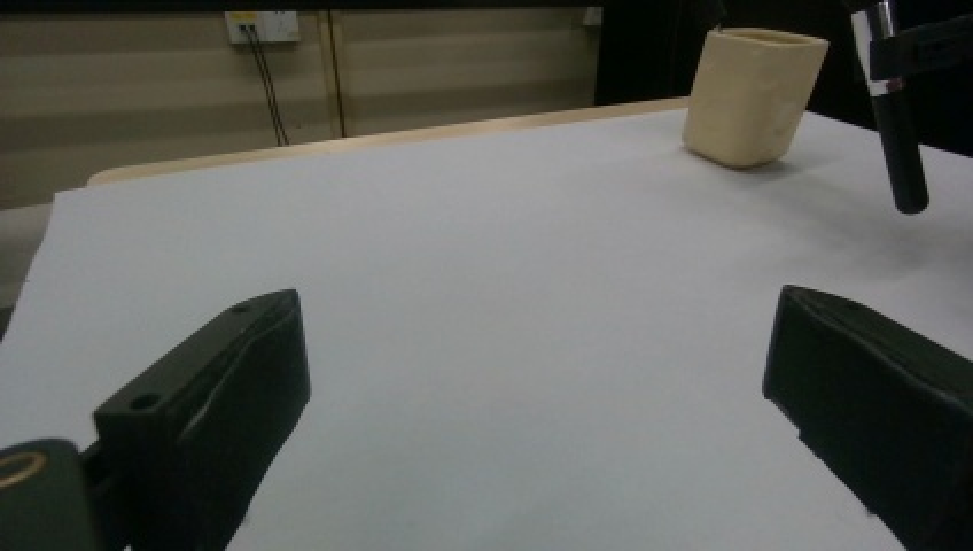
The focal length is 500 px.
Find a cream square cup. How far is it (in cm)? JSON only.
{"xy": [758, 67], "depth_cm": 41.3}
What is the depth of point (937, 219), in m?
0.396
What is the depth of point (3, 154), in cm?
117.0
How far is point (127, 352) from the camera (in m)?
0.242
